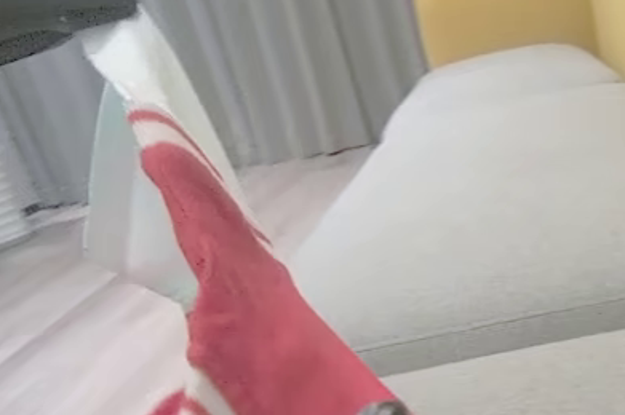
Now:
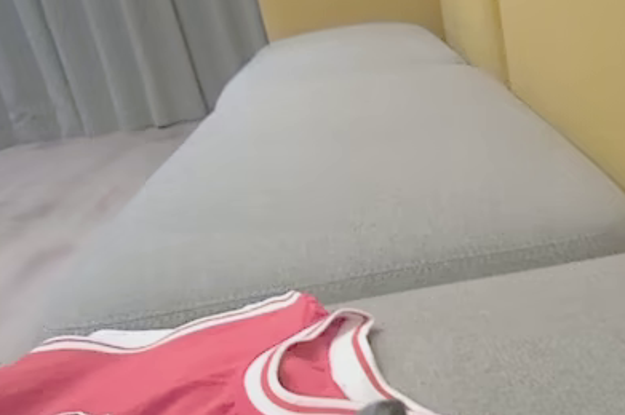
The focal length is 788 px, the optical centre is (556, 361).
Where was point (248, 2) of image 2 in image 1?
[408, 31]
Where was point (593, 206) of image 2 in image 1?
out of view
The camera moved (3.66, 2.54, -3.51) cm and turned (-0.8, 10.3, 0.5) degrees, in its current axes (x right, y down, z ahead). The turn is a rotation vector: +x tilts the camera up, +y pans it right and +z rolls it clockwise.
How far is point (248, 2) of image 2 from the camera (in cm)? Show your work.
Same point in image 1: (408, 31)
Lens distortion: small
Corrected for the turn = (408, 31) rotated by (0.8, -10.3, -0.5) degrees = (250, 2)
Disparity in x = 250 - 248 = 2 px, too small to triangulate
Estimated depth ≈ 335.8 cm
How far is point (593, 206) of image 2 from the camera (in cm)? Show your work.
Same point in image 1: out of view, so can't triangulate
Estimated depth ≈ 72.7 cm
